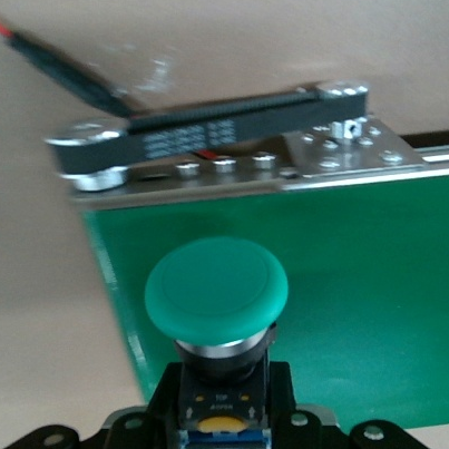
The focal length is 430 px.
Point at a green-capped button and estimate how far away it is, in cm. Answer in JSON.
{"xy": [218, 289], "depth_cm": 12.1}
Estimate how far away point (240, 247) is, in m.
0.134
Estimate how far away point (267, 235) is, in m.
0.168
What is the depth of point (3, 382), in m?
0.292
